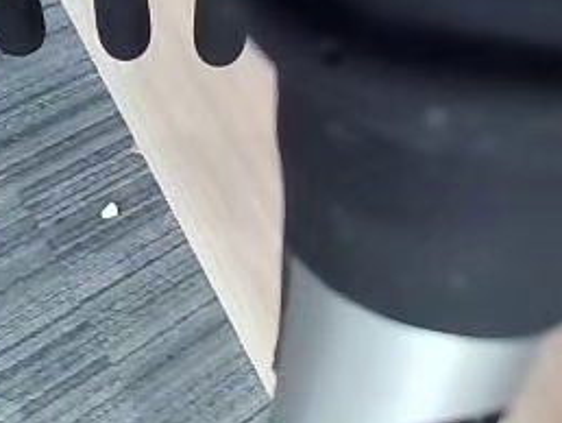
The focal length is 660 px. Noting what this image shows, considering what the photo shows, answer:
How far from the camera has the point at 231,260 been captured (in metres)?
0.59

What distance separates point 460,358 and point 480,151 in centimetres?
1.8

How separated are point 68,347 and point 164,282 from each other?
0.338ft

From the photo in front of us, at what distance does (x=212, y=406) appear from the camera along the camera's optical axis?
2.049 ft

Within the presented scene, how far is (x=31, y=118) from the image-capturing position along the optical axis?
1.849 ft

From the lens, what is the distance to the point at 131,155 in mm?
603

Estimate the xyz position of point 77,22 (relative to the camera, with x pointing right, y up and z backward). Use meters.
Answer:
(-0.185, 0.172, -0.573)

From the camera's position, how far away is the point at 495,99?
0.04 metres

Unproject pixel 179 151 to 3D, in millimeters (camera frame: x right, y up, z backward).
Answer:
(-89, 53, -570)

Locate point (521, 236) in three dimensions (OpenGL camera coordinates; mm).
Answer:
(16, -2, -48)

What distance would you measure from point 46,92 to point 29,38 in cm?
41.8

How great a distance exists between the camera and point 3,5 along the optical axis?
16.1cm

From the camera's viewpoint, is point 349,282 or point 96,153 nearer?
point 349,282

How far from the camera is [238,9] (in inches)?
2.05

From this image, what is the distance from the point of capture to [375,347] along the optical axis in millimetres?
55

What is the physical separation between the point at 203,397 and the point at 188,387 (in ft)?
0.06

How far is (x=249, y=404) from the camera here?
64.1cm

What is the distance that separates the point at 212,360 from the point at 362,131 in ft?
1.98

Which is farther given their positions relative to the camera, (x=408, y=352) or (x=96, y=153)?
(x=96, y=153)

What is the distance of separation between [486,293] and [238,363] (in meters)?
0.61
